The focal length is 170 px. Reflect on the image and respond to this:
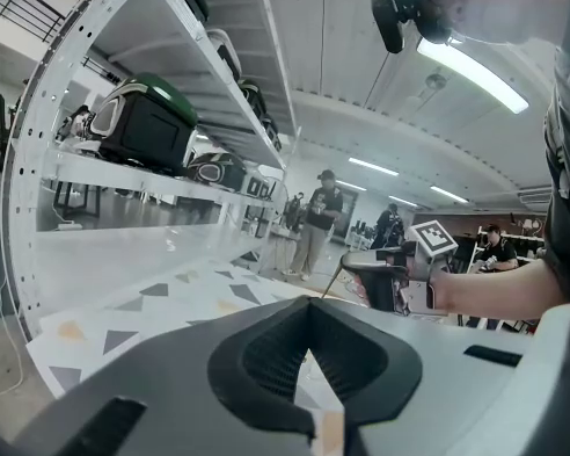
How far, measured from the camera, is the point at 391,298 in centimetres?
25.6

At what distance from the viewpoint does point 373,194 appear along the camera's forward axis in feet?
14.692

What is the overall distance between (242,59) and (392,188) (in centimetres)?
480.0

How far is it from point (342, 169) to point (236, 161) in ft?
12.975

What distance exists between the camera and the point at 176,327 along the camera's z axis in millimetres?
315

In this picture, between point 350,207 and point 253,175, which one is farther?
point 350,207

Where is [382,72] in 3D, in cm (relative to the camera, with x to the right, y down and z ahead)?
(112.9, -185.3, 141.4)

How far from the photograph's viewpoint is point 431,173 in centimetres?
329.4

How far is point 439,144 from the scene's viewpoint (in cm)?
210.2

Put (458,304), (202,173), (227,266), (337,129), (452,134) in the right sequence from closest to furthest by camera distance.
(458,304) < (227,266) < (202,173) < (452,134) < (337,129)

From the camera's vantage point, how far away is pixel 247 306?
470mm

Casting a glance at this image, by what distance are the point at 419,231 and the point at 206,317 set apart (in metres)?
0.470

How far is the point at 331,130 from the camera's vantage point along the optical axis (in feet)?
10.843

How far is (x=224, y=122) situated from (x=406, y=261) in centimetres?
122.4

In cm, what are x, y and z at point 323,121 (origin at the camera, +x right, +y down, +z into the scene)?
(73.6, -211.6, 303.0)

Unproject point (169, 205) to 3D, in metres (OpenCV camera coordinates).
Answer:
(-2.650, -0.452, 3.697)

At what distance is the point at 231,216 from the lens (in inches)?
86.77

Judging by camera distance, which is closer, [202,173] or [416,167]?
[202,173]

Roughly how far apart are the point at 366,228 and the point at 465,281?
483.5 cm

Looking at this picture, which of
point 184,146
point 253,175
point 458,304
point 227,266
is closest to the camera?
point 458,304

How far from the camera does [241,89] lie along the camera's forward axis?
2.638 feet

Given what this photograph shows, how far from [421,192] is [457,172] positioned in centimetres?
137.6

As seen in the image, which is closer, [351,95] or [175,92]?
[175,92]
